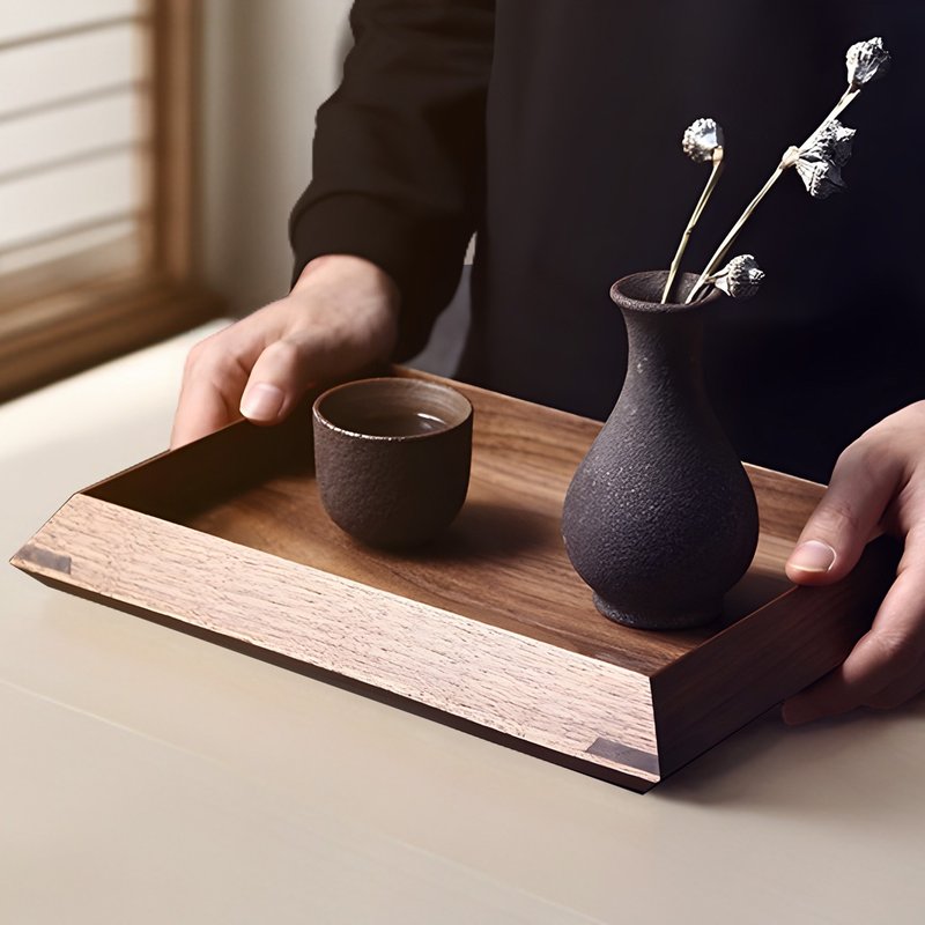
The ceramic tea cup near (392, 458) is approximately 6.8 cm in width.
In reality, the textured ceramic vase is 6.8 cm wide.
The actual length of the wooden tray near (456, 591) is close to 32.8 cm.
In the real world, the longest dimension of the textured ceramic vase is about 13.9 cm.
